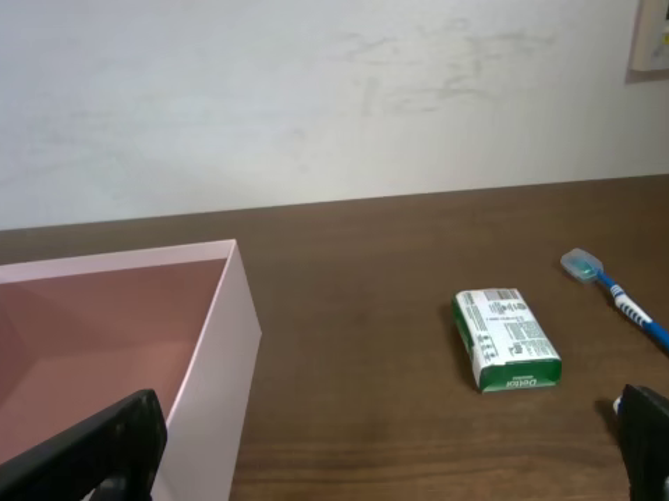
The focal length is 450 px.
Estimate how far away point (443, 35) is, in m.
0.54
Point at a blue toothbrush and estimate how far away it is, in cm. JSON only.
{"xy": [655, 330], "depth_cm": 34.0}
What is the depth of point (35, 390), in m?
0.35
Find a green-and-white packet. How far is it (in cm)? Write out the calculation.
Location: (505, 338)
Opposite edges: (466, 351), (540, 327)
Span in the image = sqrt((540 - 466)^2 + (351 - 327)^2) = 78 px
Actual span ≈ 5.7 cm
Distance = focal length * actual span / span in the image = 450 * 5.7 / 78 = 32.9 cm
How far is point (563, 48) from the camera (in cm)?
55.0
